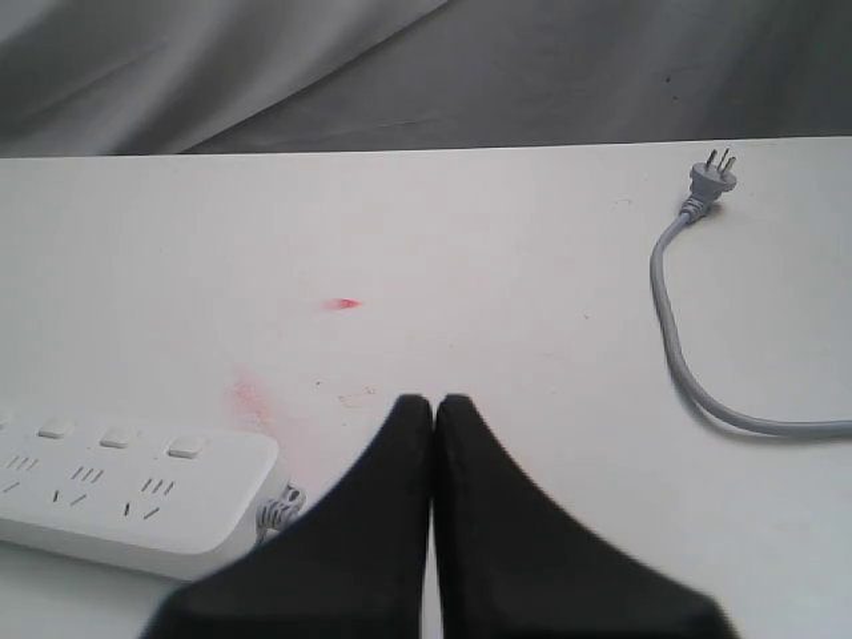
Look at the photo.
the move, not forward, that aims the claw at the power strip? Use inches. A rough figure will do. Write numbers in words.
left by six inches, down by five inches
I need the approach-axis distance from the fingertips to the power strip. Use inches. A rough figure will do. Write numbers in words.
six inches
